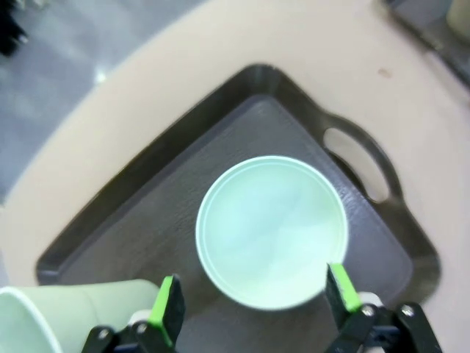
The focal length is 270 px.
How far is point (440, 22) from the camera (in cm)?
23.8
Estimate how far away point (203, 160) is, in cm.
27.0
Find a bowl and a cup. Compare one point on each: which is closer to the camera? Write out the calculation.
Bowl: at (272, 232), depth: about 23.0 cm
Cup: at (43, 321), depth: about 10.2 cm
Comparison: 10.2 < 23.0
Closer to the camera: cup
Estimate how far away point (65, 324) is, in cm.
11.4
